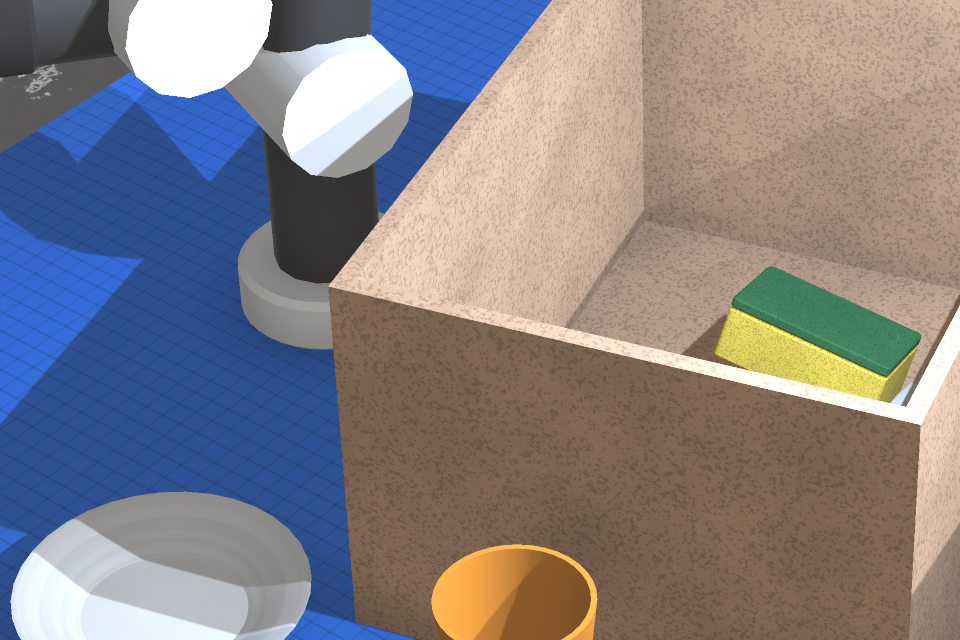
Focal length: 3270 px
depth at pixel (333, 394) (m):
1.88
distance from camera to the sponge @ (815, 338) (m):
1.78
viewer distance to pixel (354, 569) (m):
1.70
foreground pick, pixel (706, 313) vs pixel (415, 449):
pixel (415, 449)
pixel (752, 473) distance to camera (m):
1.55
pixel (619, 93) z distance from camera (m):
1.90
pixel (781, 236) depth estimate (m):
1.96
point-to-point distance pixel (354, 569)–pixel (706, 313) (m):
0.33
